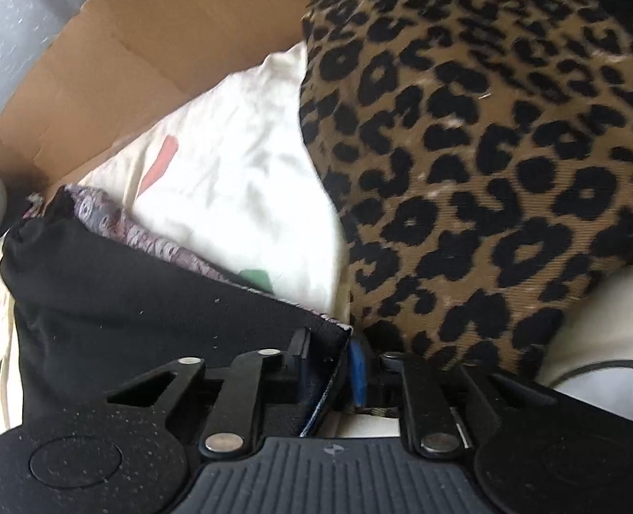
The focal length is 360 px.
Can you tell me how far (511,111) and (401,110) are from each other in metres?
0.050

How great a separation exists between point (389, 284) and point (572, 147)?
106 mm

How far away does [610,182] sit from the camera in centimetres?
10.7

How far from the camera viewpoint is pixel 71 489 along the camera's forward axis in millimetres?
38

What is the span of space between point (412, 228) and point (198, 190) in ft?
0.719

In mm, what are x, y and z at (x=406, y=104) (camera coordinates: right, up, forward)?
(40, 69, 153)

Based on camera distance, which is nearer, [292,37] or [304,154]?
[304,154]

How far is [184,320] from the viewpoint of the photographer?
205 mm

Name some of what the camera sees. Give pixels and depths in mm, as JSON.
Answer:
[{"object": "cardboard box", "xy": [152, 43], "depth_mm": 367}, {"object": "leopard-spot cloth", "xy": [488, 152], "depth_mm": 135}]

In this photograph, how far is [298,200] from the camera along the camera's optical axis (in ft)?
0.800

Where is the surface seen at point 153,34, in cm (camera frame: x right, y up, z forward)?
(-20.2, 26.6, 35.2)

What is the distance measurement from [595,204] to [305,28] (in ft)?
0.661

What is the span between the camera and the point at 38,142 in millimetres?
574

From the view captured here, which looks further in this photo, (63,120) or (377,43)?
(63,120)

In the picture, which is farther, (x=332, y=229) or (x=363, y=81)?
(x=332, y=229)

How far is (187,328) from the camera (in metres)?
0.202

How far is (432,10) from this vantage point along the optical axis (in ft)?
0.515

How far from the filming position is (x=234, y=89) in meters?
0.348
